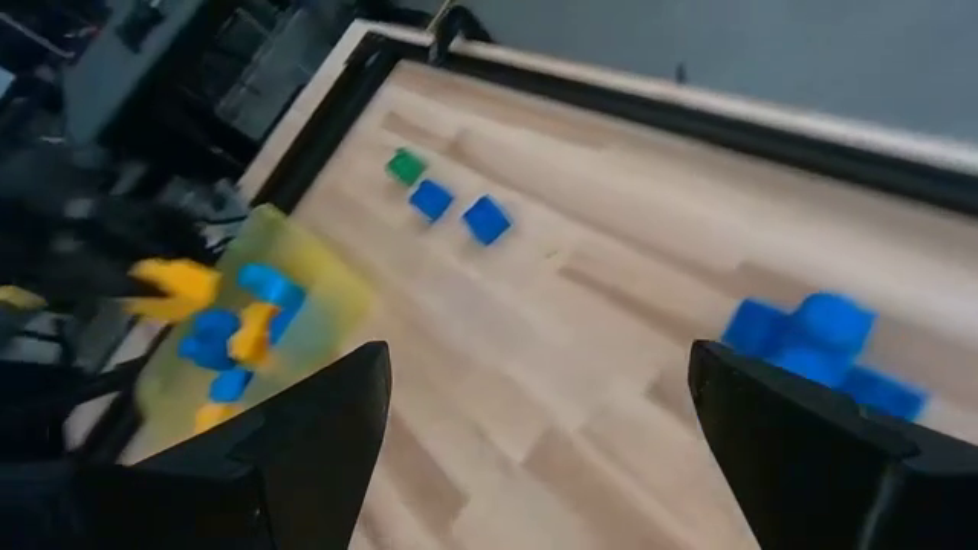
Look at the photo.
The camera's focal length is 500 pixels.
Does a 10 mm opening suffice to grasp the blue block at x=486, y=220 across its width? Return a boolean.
False

